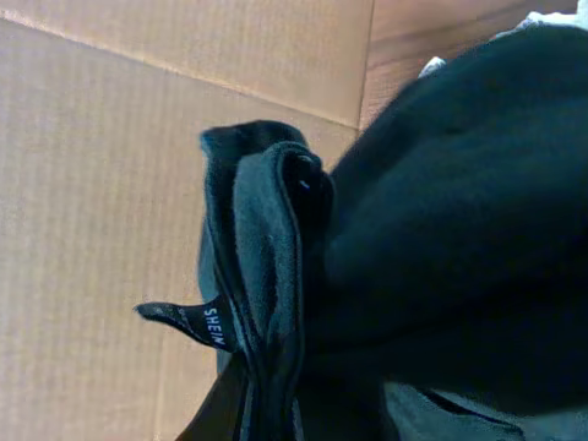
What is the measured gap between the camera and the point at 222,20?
28.4 cm

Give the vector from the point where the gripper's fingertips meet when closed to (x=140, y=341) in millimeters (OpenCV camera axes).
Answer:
(-97, 49, 169)

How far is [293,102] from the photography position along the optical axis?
336 mm

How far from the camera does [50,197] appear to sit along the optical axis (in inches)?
8.62

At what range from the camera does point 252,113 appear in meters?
0.309

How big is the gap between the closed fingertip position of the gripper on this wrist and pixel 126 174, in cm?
19.2

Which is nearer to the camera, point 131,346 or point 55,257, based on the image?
point 55,257

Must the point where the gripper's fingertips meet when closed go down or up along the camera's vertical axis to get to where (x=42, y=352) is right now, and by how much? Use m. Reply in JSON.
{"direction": "down", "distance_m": 0.044}

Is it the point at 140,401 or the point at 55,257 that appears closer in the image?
the point at 55,257

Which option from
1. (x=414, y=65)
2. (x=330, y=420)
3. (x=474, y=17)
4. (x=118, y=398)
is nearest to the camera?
(x=330, y=420)

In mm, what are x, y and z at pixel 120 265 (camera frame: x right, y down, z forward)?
(-113, 29, 250)

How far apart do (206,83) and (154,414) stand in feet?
0.787

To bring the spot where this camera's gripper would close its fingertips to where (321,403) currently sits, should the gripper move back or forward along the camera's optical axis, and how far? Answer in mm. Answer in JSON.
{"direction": "back", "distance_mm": 30}

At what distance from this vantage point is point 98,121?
0.233 metres

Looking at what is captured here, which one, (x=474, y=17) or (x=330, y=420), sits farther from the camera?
(x=474, y=17)

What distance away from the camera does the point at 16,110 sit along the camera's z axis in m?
0.204

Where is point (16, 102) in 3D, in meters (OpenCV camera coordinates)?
(-0.151, -0.064, 0.203)

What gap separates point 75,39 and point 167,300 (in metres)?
0.174

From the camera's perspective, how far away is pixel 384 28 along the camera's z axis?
15.02 inches

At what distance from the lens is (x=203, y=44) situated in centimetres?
27.6

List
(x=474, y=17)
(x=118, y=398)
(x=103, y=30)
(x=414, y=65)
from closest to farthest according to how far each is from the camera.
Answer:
(x=103, y=30), (x=118, y=398), (x=474, y=17), (x=414, y=65)

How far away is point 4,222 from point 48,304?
0.054 metres

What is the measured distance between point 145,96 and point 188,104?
1.21 inches

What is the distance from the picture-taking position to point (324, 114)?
362mm

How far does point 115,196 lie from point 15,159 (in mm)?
58

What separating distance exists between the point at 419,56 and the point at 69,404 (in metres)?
0.376

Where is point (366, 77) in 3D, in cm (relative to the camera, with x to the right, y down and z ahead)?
(7.0, -13.9, 39.2)
